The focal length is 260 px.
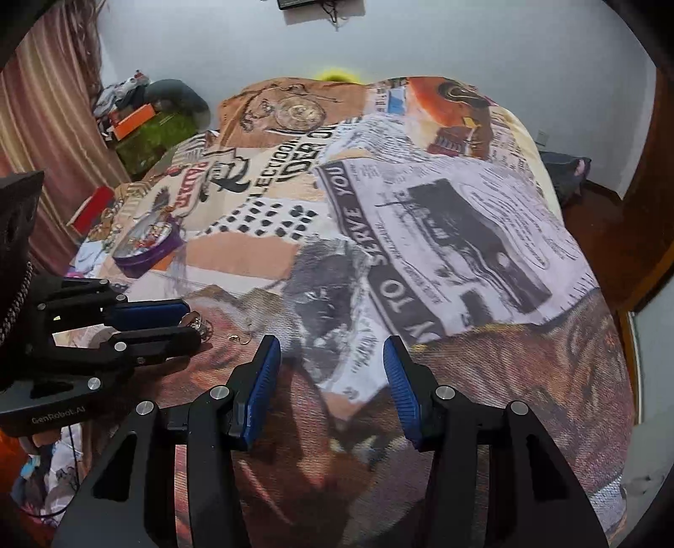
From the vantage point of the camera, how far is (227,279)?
18.3cm

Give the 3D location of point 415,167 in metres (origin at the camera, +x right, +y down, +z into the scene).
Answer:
(0.103, -0.133, 0.279)

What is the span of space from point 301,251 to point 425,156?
237mm

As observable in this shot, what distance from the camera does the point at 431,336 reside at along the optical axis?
12.8cm

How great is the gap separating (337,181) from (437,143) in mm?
258

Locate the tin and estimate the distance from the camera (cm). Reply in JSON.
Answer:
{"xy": [143, 262], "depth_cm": 24.4}

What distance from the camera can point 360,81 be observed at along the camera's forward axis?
1102 mm

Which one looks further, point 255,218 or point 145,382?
point 255,218

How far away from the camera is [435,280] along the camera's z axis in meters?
0.166

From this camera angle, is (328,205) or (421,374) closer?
(421,374)

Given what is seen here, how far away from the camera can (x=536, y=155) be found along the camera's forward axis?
0.375m

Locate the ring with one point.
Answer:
(196, 323)

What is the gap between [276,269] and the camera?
0.588ft

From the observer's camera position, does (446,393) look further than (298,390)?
No

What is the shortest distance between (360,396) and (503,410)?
0.062 metres

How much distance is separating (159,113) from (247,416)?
1819 mm

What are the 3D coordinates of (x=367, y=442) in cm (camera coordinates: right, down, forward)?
(1.8, 7.6, 10.4)

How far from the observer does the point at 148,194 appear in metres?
0.359

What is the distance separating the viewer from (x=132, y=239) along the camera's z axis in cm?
27.2
